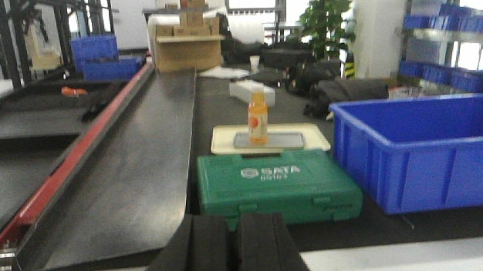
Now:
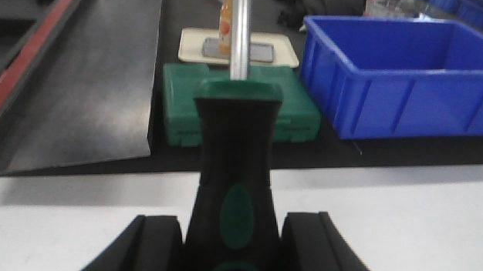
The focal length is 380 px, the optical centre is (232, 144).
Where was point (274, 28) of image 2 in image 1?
[301, 119]
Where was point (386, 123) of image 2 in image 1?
[434, 195]
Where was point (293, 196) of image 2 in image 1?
out of view
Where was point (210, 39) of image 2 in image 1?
[240, 133]
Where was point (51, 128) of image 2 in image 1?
[89, 225]
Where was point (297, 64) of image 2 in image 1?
[329, 147]
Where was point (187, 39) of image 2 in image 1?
[219, 135]
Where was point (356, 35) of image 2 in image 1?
[384, 114]
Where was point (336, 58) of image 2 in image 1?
[367, 136]
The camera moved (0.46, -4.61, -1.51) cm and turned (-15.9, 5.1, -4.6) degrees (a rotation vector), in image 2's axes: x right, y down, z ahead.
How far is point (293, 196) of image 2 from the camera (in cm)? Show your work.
In image 1: out of view, so can't triangulate
Depth ≈ 78.0 cm
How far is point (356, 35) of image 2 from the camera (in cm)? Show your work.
In image 1: (384, 114)
Lens distortion: small
Without the rotation = (384, 114) rotated by (15.9, -5.1, 4.6) degrees = (360, 17)
Disparity in y = 17 - 35 = -18 px
Pixels from centre = 17 - 144 = -127 px
Depth = (focal length · move down - pixels from centre · move ahead) / disparity = (380 · (-4.61) - (-127) · (-1.51)) / (-18) = (-1751.8 - 191.77) / (-18) = -1943.57 / (-18) = 108.0 cm
